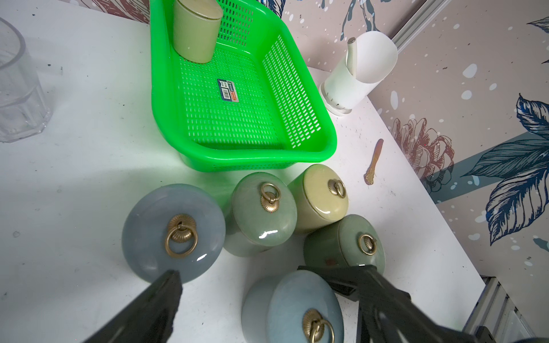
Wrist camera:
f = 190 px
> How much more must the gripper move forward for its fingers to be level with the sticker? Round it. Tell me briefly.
Something like 35 centimetres.
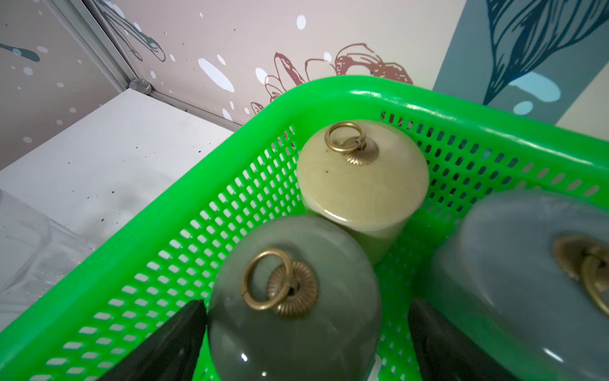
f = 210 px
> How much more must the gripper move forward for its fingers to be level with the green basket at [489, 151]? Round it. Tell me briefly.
Something like 7 centimetres.
